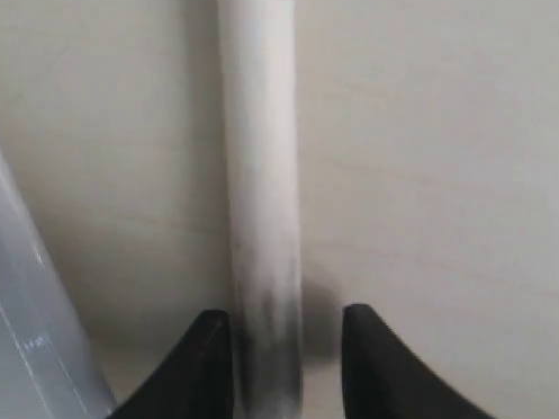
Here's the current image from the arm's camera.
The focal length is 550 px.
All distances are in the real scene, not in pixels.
Measured point to point, pixel (204, 124) and pixel (339, 45) are 32 millimetres apart.
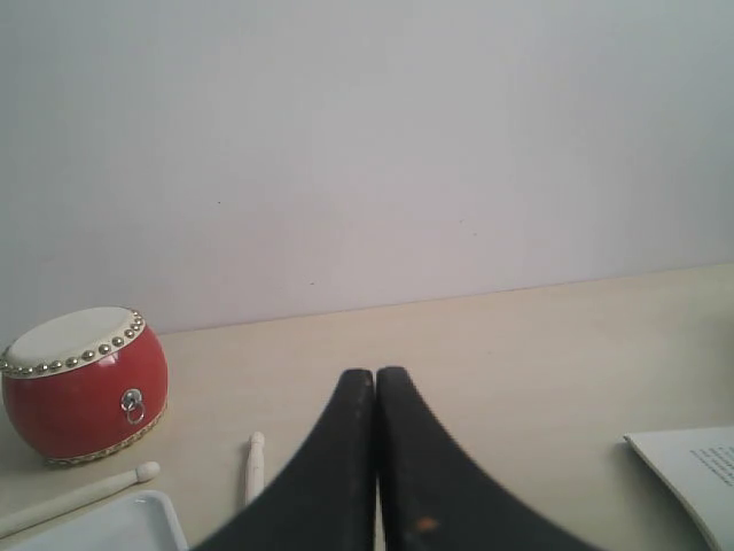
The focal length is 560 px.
Measured point to point, pixel (138, 32) and pixel (489, 18) are 364 millimetres apart.
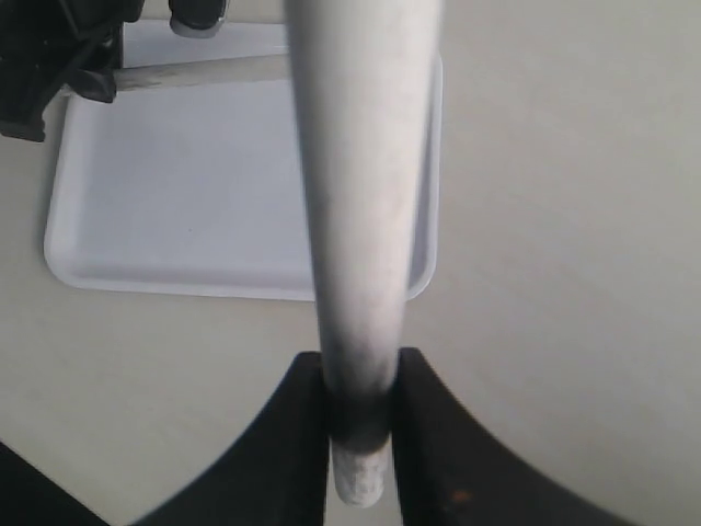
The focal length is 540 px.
Measured point to point, pixel (528, 345) and pixel (104, 149) are 321 millimetres apart.
